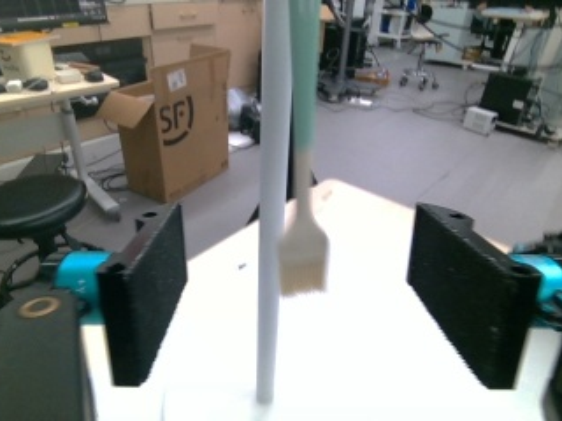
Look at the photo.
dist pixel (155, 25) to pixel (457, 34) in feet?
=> 13.2
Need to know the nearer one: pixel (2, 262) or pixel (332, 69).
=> pixel (2, 262)
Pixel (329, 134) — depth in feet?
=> 9.3
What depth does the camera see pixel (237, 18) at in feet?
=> 10.4
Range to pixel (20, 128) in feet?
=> 5.4
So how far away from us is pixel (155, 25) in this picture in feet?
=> 8.5
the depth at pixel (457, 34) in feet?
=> 16.2
